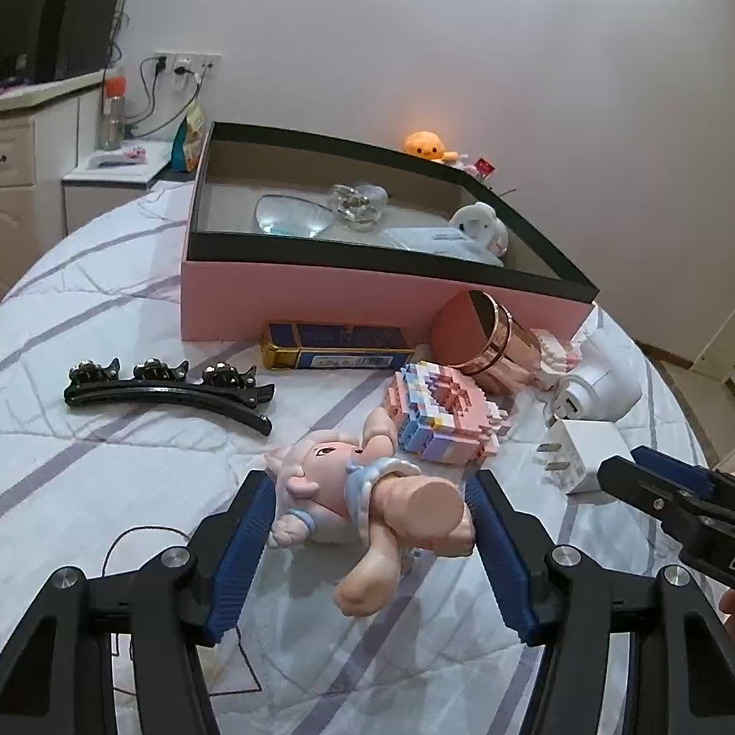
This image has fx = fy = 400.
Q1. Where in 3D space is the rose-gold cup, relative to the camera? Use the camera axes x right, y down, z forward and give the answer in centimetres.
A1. (5.7, -2.0, 20.5)

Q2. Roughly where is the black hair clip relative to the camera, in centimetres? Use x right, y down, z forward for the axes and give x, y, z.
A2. (-5.8, 0.7, 16.0)

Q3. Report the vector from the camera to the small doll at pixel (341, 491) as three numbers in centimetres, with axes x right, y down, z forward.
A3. (-0.7, 3.4, 11.2)

